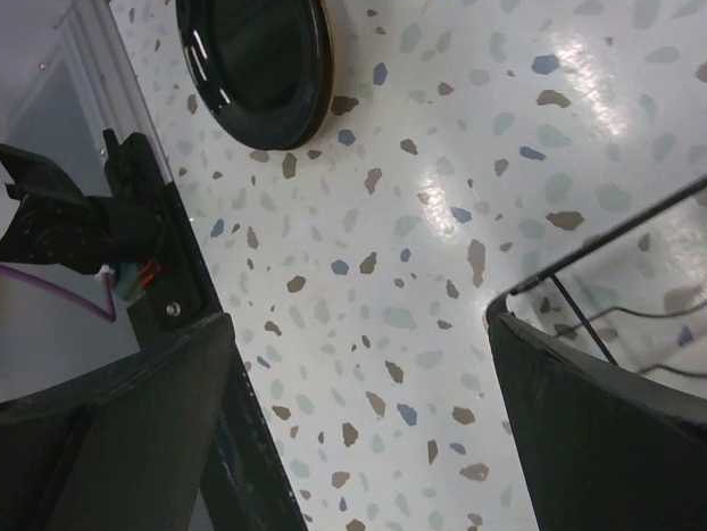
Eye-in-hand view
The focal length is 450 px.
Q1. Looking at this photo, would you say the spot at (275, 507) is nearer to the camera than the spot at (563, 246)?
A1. No

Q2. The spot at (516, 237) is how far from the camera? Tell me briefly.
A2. About 0.283 m from the camera.

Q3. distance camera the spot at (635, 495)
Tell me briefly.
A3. 0.070 m from the camera.

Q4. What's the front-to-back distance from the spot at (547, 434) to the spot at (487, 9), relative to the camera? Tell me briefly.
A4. Roughly 0.182 m.

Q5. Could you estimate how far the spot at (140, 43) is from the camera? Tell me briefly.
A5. Roughly 0.465 m.

